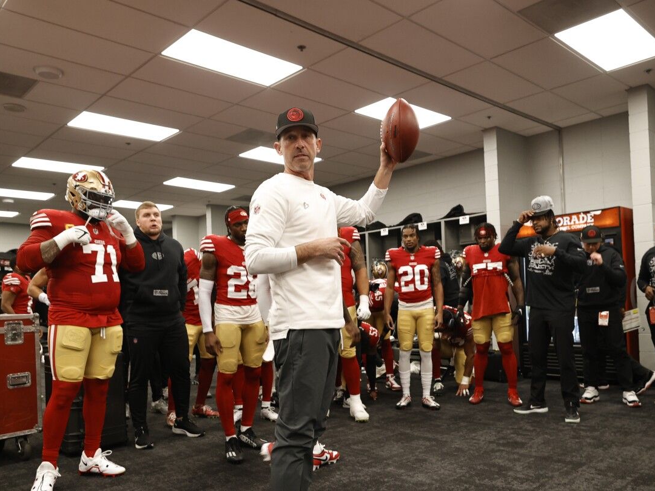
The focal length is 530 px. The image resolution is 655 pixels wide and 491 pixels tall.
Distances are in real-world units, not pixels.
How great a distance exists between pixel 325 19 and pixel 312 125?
10.2ft

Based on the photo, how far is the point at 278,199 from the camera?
6.04 ft

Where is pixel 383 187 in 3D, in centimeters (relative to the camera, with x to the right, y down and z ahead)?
(23, -23, 213)

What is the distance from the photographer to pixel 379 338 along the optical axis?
17.3 feet

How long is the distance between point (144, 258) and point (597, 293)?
4089 millimetres

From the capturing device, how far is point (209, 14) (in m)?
4.51

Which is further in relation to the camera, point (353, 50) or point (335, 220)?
point (353, 50)

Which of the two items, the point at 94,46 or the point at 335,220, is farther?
the point at 94,46

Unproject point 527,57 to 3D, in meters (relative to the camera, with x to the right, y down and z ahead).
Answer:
(2.12, -1.99, 5.56)

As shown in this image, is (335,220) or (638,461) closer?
(335,220)

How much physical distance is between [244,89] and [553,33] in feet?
10.9

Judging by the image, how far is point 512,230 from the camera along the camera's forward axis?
14.1ft

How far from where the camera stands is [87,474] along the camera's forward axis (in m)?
3.10

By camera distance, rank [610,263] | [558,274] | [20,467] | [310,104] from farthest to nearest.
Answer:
[310,104]
[610,263]
[558,274]
[20,467]

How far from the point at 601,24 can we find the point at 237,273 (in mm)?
4143

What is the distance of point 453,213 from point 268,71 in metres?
4.28

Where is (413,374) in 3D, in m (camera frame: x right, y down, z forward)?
(1.12, 1.66, 6.80)

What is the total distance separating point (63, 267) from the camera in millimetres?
2845

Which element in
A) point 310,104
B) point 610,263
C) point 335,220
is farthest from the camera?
point 310,104

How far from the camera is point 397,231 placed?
963 centimetres

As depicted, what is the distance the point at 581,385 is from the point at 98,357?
500 centimetres

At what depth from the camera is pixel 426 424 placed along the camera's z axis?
13.5 feet

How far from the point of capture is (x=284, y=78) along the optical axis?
233 inches
